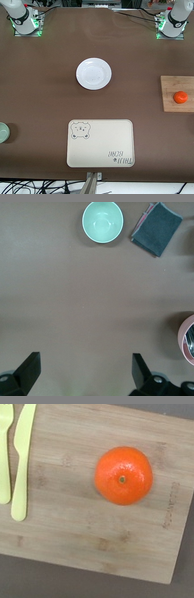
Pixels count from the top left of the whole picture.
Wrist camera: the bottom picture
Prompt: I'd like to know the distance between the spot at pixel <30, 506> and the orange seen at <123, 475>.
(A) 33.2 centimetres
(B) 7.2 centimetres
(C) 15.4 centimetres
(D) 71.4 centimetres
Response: C

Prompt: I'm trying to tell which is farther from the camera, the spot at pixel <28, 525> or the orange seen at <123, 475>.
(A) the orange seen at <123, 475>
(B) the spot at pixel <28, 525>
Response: B

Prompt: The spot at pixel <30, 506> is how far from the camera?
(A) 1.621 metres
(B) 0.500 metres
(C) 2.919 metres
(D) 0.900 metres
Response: B

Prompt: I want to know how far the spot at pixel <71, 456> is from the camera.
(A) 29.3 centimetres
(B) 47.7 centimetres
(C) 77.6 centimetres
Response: B

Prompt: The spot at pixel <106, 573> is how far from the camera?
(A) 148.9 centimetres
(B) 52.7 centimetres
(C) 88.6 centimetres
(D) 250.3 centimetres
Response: B

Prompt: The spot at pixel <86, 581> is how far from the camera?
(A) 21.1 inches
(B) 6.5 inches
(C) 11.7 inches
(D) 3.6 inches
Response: A

